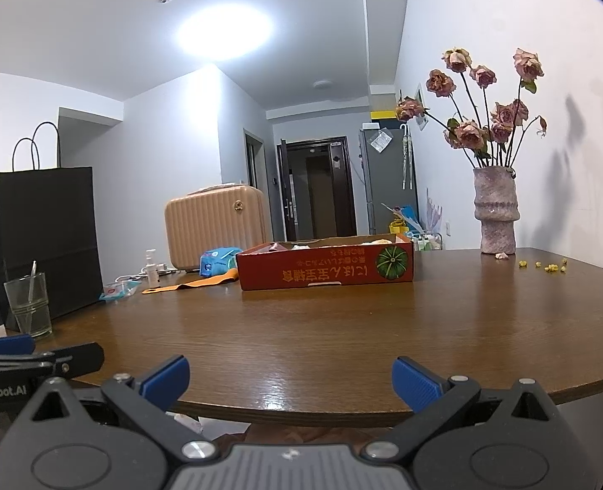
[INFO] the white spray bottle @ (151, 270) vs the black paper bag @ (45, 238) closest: black paper bag
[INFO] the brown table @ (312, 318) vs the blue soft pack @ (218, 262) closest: brown table
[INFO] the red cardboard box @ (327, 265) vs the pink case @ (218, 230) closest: red cardboard box
